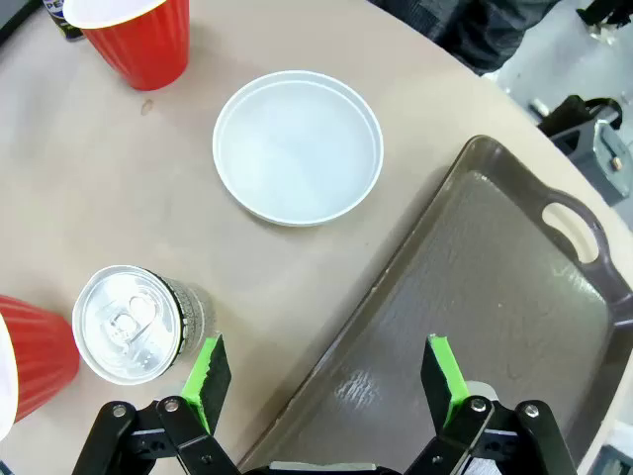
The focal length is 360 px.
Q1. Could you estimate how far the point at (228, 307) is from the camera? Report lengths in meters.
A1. That's 0.250m.

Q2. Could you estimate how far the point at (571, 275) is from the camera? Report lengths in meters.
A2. That's 0.292m.

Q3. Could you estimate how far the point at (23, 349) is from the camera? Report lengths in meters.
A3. That's 0.142m.

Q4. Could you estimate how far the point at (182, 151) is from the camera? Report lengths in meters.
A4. That's 0.265m.

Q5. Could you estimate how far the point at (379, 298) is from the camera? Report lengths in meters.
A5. That's 0.260m.

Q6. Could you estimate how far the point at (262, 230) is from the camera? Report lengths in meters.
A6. That's 0.263m.

